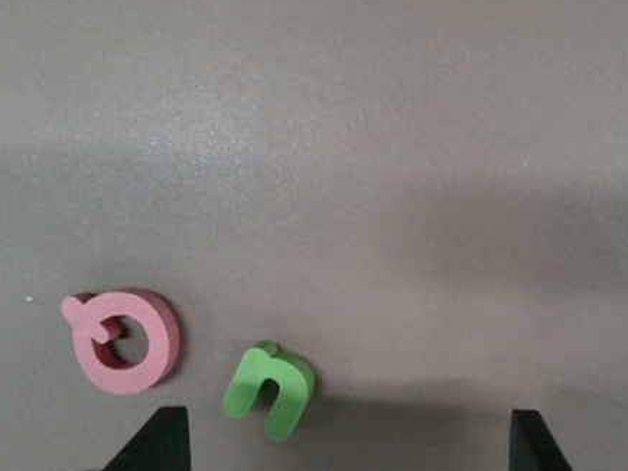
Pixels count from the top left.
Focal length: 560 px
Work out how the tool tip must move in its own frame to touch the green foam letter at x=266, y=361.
0.025 m left, then 0.022 m up, then 0.006 m forward
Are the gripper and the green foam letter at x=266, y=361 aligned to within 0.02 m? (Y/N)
N
